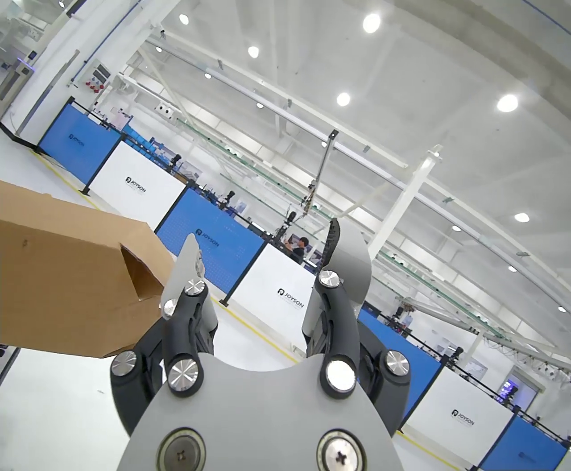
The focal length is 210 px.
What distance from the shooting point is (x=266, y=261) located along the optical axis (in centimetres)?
274.5

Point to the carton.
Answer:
[67, 271]

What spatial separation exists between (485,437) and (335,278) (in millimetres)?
4133

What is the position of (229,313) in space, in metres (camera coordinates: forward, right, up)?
(2.694, -0.520, -1.046)

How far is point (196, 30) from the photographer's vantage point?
4093mm

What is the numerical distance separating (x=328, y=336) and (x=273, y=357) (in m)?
2.725

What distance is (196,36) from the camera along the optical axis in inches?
162.33

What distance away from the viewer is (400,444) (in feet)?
7.028

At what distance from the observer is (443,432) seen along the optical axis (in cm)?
228.3

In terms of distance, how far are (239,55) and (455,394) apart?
6272 mm

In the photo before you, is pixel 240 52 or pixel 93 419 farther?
pixel 240 52

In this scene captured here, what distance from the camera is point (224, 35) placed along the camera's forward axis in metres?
3.990

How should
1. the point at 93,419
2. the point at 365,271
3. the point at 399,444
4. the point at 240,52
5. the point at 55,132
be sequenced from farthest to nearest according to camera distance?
the point at 240,52
the point at 55,132
the point at 399,444
the point at 93,419
the point at 365,271

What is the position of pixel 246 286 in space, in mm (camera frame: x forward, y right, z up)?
(2746, -315, -724)

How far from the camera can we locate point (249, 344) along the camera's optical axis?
2.346 meters

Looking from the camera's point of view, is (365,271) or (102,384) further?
(102,384)

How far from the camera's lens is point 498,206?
11.398 ft

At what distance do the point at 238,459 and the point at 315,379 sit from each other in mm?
26
